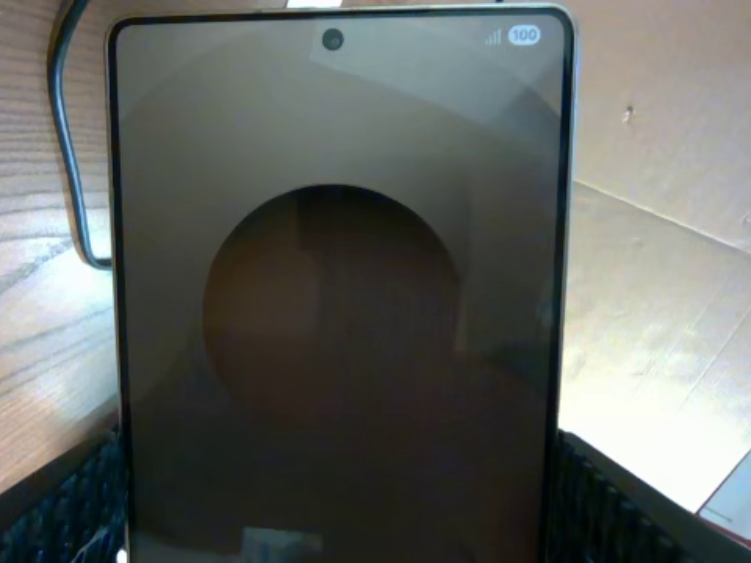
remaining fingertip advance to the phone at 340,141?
0.014 meters.
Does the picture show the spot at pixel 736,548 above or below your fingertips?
Below.
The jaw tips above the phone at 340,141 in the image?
No.
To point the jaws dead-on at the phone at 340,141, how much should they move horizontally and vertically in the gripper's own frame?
0.001 meters right, then 0.056 meters up.
